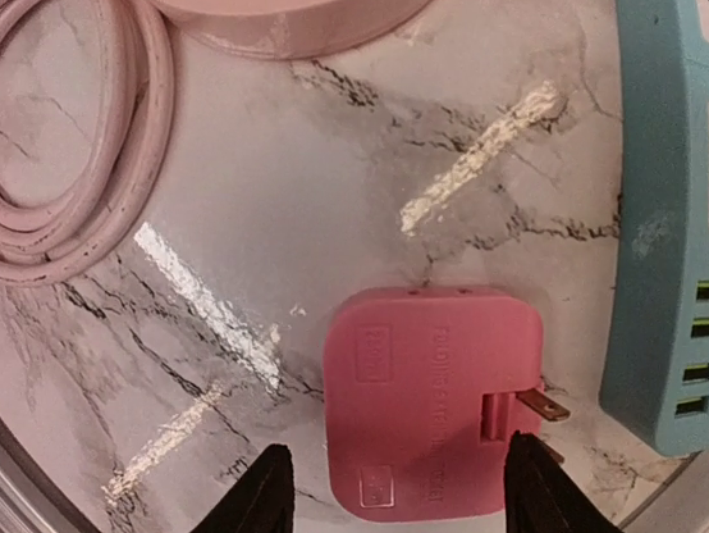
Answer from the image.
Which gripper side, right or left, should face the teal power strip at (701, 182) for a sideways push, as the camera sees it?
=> right
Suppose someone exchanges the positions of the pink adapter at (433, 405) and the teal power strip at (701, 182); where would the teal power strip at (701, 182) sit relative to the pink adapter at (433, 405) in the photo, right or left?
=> left
